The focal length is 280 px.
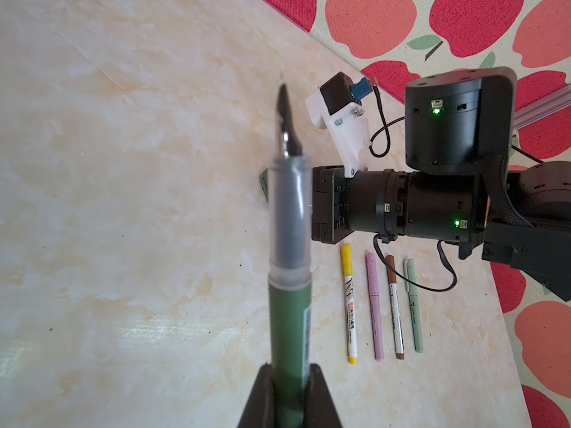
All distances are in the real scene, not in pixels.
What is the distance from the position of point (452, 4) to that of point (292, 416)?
2.236ft

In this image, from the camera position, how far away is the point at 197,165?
304mm

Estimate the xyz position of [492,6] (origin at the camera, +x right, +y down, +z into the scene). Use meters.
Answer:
(0.391, -0.366, 0.526)

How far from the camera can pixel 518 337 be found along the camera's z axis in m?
0.680

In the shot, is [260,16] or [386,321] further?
[260,16]

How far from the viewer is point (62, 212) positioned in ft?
0.729

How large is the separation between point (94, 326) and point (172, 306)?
57mm

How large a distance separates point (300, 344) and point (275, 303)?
1.3 cm

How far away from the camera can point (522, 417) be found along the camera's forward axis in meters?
0.572

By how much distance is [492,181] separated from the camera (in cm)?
19.3

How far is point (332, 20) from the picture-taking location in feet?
1.759

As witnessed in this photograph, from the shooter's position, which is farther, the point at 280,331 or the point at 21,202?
the point at 21,202

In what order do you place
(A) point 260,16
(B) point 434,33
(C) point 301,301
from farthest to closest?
(B) point 434,33 → (A) point 260,16 → (C) point 301,301

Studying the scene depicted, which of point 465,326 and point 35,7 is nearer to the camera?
point 35,7

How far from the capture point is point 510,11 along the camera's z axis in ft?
1.756

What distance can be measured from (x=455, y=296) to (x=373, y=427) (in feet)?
1.072

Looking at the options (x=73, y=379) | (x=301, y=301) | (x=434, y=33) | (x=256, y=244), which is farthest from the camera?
(x=434, y=33)

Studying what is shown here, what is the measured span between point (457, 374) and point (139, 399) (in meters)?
0.503

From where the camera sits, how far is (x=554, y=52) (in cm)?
61.0

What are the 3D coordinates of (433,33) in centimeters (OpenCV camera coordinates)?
(30.0, -34.2, 56.7)

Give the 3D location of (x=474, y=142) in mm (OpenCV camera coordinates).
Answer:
(132, -47, 195)

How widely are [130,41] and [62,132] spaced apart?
12.6 cm

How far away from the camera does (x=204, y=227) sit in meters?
0.287
